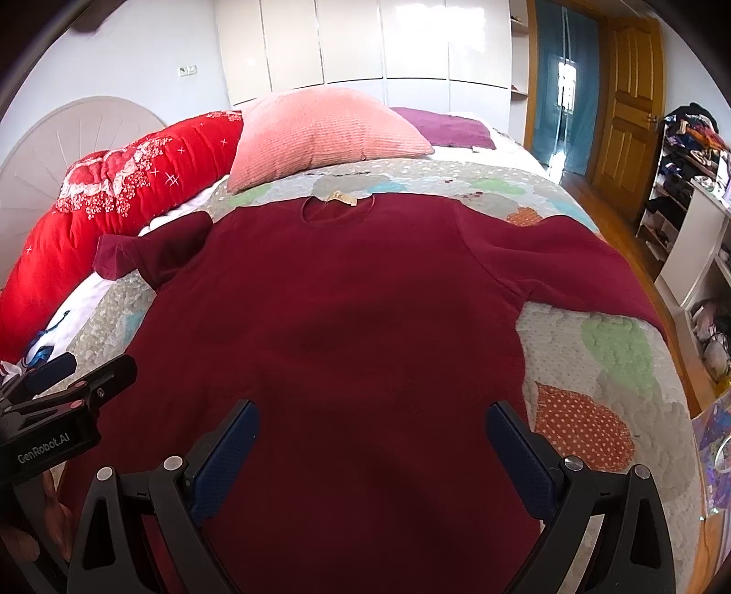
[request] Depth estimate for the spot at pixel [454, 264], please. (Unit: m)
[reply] approx. 0.243m
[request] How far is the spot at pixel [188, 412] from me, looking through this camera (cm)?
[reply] approx. 16.2cm
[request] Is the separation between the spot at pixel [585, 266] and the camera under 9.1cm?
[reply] nope
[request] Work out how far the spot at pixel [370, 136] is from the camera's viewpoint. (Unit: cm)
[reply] approx. 45.7cm
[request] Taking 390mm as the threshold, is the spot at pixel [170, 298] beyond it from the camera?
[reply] nope
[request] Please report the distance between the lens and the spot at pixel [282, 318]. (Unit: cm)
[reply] approx. 21.8cm
